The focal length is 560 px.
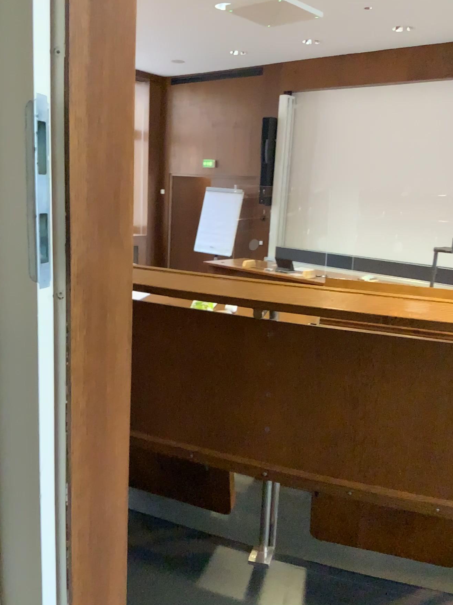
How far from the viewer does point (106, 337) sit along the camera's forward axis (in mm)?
574

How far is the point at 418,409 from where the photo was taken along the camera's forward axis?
4.34 feet

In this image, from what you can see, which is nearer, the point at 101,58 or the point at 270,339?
the point at 101,58

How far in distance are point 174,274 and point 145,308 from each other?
0.56ft

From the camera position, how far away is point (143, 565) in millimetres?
1469

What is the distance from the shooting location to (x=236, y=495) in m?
2.29

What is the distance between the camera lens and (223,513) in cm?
190

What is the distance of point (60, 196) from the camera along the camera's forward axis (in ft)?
1.58

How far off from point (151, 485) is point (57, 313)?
4.61ft

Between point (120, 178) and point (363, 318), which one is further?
point (363, 318)

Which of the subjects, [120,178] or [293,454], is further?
[293,454]

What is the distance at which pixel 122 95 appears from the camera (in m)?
0.52

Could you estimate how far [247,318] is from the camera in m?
1.38

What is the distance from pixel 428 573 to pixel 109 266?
142 centimetres

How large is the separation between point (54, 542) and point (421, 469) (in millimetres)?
1057

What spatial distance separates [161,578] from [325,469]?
0.50 metres

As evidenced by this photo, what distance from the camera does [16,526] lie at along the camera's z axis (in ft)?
1.76

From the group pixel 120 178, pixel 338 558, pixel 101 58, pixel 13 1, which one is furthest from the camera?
pixel 338 558

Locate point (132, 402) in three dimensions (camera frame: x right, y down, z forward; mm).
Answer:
(-274, 291, 1632)

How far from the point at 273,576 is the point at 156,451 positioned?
461mm

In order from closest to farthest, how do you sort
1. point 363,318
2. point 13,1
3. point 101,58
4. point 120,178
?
point 13,1, point 101,58, point 120,178, point 363,318

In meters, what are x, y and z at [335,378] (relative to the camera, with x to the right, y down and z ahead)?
(0.27, 0.19, 1.37)

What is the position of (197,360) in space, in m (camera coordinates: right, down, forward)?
(-0.08, 0.16, 1.49)
